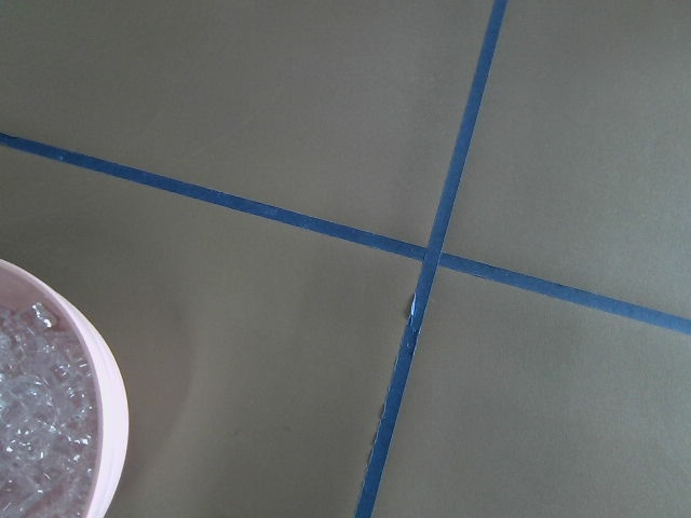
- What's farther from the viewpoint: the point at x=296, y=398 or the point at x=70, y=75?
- The point at x=70, y=75
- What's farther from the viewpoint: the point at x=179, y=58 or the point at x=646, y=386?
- The point at x=179, y=58
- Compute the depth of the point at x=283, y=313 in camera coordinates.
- Approximately 35 cm
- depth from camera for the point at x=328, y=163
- Approximately 37 cm
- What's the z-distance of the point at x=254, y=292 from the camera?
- Approximately 35 cm
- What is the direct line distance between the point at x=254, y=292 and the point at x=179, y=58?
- Approximately 20 cm
